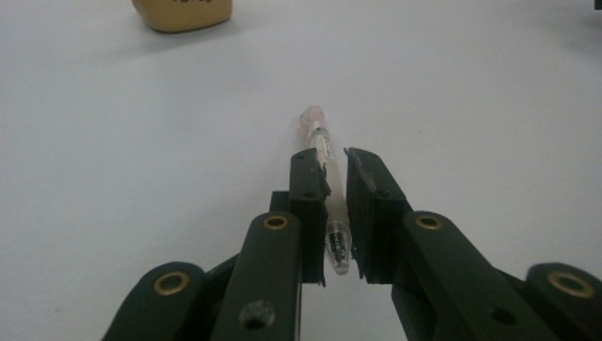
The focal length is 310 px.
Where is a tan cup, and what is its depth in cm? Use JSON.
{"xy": [172, 16], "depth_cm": 25.1}
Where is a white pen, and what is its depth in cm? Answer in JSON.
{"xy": [335, 233], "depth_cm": 9.2}
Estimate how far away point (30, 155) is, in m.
0.178
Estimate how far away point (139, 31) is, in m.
0.267
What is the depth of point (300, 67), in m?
0.250
